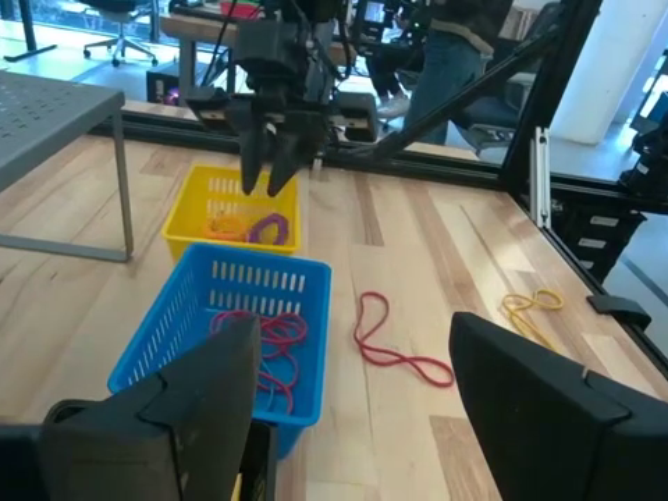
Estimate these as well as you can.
Tell me which of the surface at 61,113 and the surface at 2,202 is more distant from the lens. Reply in plain English.
Answer: The surface at 2,202 is the farther one.
Tell me which of the surface at 149,82 and the surface at 528,137 is more distant from the lens. Reply in plain English.
Answer: The surface at 149,82 is the farther one.
Tell me which of the surface at 567,404 and the surface at 156,240 is more distant from the lens. Reply in plain English.
Answer: The surface at 156,240 is the farther one.
Tell me the distance between the camera and the surface at 656,252. Reply in plain English.
Answer: The camera is 2644 millimetres from the surface at 656,252.
The surface at 528,137 is how far from the surface at 656,252? Reply in plain English.
Answer: The distance is about 2531 millimetres.
Determine the distance from the surface at 61,113 to the surface at 2,202. Reply in plain English.
Answer: Just about 251 millimetres.
What's the straight distance from the surface at 156,240 over to the surface at 567,404? Reply in plain English.
Answer: Roughly 440 millimetres.
